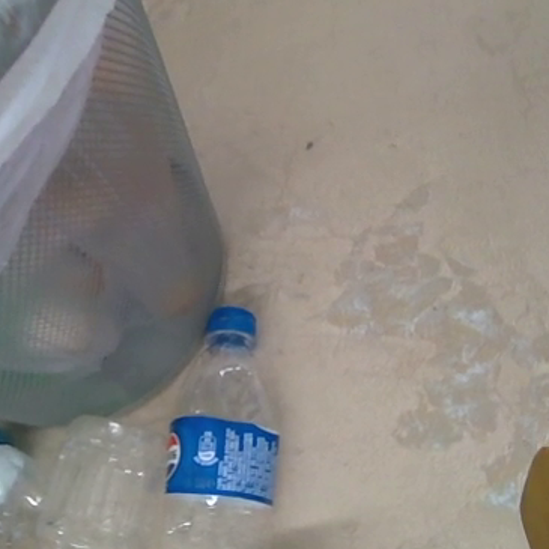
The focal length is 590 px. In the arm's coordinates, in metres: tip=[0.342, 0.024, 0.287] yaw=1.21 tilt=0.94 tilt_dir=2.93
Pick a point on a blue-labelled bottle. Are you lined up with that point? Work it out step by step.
Blue-labelled bottle: at (223, 438)
Where the gripper would land if it went straight down: (331, 529)
Offset right in the image ≈ -0.052 m
Offset up in the image ≈ 0.045 m
Image right, in the arm's axes = (cos(yaw), sin(yaw)) = (cos(1.21), sin(1.21)) = (0.353, 0.936)
Image up, in the arm's axes = (-sin(yaw), cos(yaw)) = (-0.936, 0.353)
Move = offset right × image right + offset up × image up = -0.052 × (0.353, 0.936) + 0.045 × (-0.936, 0.353) = (-0.060, -0.033) m
Target = tip + move = (0.342, 0.024) + (-0.060, -0.033) = (0.282, -0.009) m
Length of the move = √((-0.060)² + (-0.033)²) = 0.068 m
Lined up (within 0.02 m)? 0.068 ≥ 0.02, so no
